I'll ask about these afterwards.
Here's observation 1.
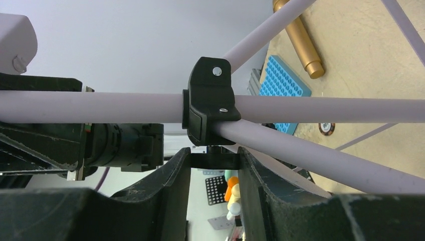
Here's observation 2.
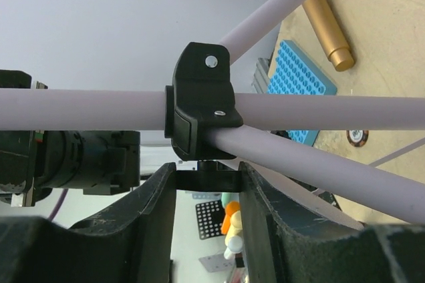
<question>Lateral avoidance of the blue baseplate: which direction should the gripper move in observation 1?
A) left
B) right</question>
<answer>A)</answer>
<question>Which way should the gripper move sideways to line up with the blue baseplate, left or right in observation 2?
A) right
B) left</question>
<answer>A)</answer>
